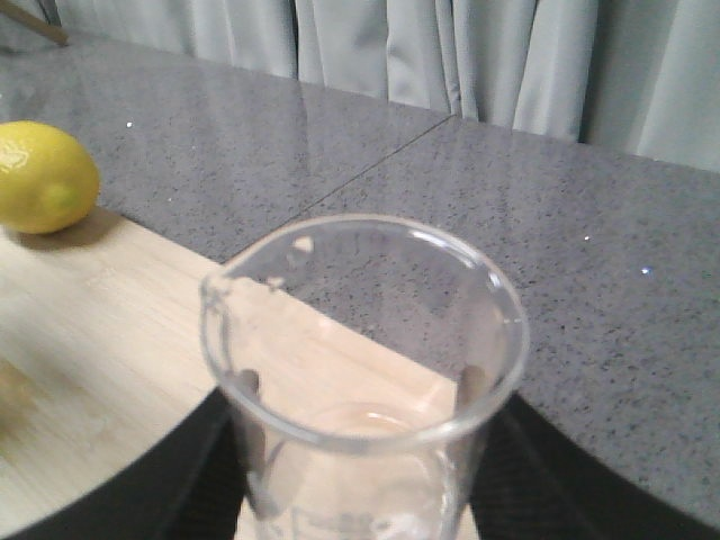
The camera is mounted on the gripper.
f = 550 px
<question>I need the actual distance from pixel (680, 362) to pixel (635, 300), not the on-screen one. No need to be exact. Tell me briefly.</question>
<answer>The distance is about 0.05 m.</answer>
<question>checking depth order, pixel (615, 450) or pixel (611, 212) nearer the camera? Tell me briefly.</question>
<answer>Closer: pixel (615, 450)</answer>
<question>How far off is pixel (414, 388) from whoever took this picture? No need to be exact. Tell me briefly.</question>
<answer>Close to 0.11 m.</answer>
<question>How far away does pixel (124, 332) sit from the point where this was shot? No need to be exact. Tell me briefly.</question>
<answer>Roughly 0.27 m.</answer>
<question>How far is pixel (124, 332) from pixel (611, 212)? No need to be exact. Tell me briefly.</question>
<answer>Close to 0.32 m.</answer>
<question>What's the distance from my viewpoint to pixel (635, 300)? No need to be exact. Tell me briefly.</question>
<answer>0.31 m.</answer>
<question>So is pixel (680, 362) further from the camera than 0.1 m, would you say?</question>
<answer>yes</answer>
